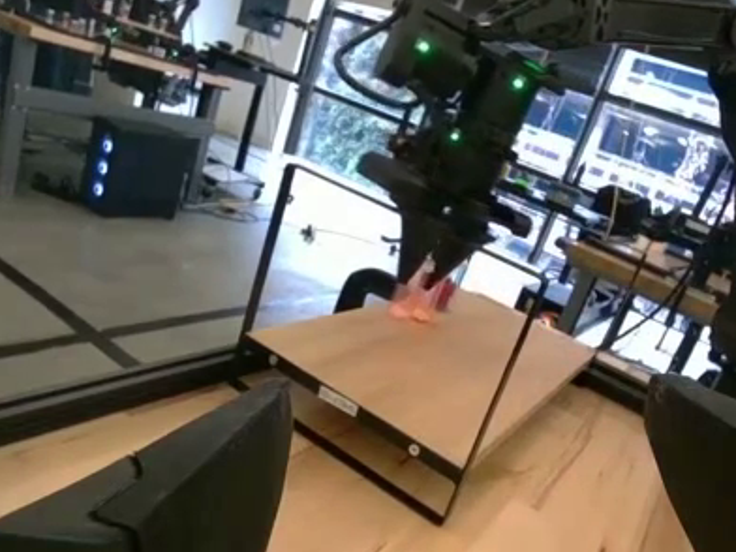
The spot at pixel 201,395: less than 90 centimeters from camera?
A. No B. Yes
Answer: B. Yes
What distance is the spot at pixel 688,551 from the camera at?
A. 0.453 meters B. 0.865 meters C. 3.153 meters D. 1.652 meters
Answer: A. 0.453 meters
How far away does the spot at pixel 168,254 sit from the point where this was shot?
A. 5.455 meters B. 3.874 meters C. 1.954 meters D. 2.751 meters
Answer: D. 2.751 meters
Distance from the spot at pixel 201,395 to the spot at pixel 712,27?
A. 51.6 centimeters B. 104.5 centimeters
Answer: A. 51.6 centimeters
